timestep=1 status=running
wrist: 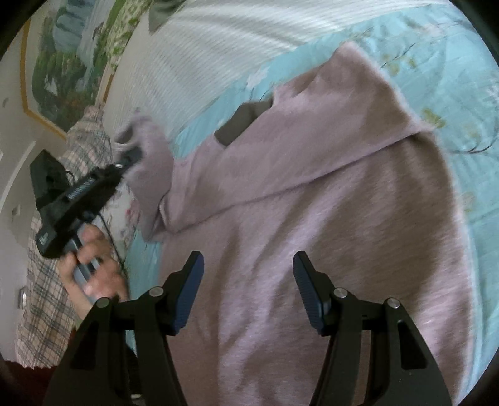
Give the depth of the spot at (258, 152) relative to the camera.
26.1 centimeters
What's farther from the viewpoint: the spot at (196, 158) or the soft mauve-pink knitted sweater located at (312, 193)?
the spot at (196, 158)
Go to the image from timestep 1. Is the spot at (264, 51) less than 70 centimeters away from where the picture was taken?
yep
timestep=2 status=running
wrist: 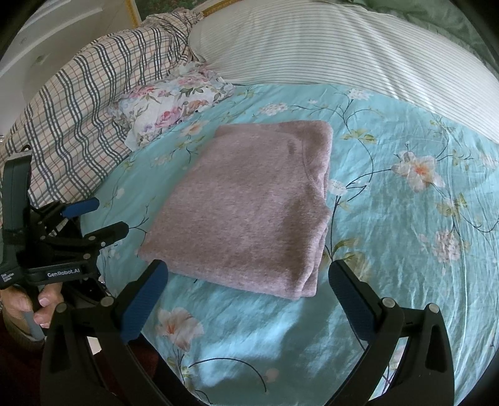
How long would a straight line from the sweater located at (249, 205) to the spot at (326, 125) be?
19.0 centimeters
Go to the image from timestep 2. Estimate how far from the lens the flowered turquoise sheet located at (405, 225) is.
16.8 centimeters
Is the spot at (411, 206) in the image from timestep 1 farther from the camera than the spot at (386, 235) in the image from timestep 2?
nope
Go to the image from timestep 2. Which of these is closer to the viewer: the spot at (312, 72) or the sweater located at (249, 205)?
the sweater located at (249, 205)
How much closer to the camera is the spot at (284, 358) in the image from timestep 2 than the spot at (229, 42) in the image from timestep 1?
18.3 centimeters
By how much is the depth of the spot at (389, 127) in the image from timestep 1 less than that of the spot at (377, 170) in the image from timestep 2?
12.0 centimeters
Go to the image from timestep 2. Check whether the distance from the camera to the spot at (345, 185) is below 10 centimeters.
nope
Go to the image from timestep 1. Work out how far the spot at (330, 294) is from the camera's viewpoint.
7.5 centimeters
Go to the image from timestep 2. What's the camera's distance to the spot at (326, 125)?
27.0 centimeters
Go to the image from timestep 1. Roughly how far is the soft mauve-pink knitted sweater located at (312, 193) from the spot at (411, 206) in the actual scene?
9.7 centimeters
